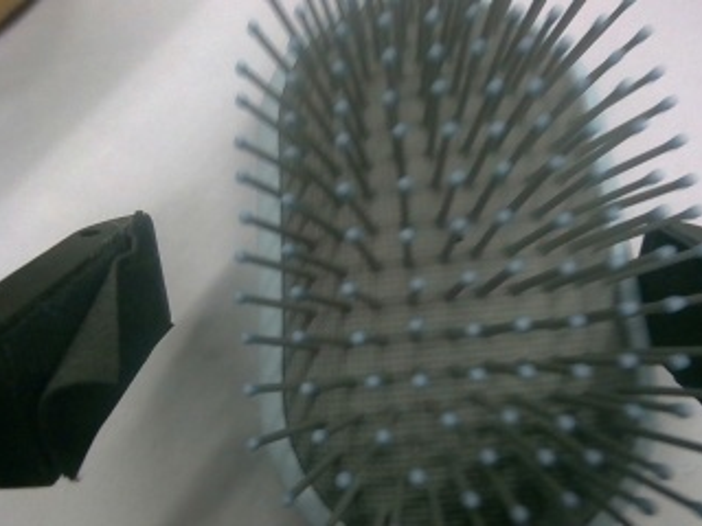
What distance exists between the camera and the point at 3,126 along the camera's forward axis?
11.7cm

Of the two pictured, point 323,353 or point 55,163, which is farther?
point 55,163

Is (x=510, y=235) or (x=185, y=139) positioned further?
(x=185, y=139)

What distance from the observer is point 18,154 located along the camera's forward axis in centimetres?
11.4

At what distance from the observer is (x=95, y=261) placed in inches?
2.69

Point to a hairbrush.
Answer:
(457, 305)

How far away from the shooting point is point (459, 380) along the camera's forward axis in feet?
0.268

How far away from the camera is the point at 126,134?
127 mm

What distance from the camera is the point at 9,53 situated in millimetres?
128

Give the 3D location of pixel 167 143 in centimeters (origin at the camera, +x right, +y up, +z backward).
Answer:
(-4.9, 3.2, -12.9)

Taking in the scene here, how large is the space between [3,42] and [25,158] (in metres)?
0.040

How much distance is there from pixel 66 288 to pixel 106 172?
0.067 meters

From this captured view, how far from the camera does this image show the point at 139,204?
0.381ft

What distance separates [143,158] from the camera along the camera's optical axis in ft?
0.409

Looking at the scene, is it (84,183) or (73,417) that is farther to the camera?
(84,183)

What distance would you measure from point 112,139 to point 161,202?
23 millimetres

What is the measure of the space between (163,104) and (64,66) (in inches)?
1.04

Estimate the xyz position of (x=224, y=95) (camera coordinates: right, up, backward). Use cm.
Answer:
(-3.8, 5.1, -14.5)
